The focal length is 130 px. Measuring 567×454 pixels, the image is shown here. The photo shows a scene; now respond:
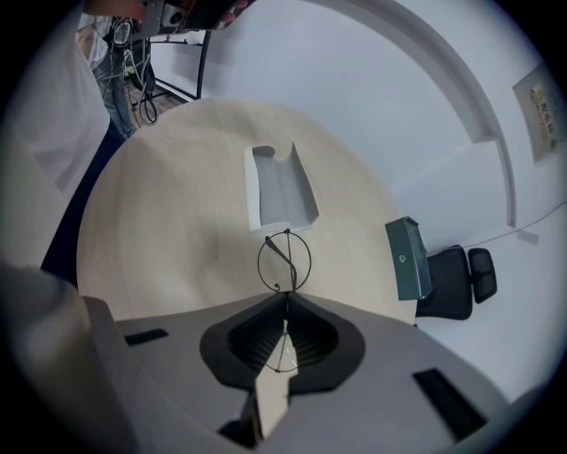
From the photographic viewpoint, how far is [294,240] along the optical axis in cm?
21.5

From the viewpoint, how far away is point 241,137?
245mm

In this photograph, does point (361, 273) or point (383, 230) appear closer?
point (361, 273)

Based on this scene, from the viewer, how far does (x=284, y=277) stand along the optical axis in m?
0.187

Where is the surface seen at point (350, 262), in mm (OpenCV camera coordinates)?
(132, 72, 255)

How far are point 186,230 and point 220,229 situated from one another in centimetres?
4.5

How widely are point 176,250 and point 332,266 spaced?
0.243 meters

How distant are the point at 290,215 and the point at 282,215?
15mm

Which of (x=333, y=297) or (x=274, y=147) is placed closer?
(x=333, y=297)

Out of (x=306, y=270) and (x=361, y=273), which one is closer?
(x=306, y=270)

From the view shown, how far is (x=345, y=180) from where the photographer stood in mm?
357

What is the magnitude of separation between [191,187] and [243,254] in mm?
126

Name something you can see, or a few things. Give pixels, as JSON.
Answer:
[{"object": "glasses", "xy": [285, 262]}]

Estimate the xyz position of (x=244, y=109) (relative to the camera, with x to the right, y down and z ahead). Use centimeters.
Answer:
(-11.2, -32.2, 28.9)

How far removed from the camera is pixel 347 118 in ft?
2.110

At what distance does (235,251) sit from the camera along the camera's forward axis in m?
0.171

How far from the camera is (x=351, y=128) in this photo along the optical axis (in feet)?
2.214

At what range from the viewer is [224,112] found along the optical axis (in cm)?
25.5
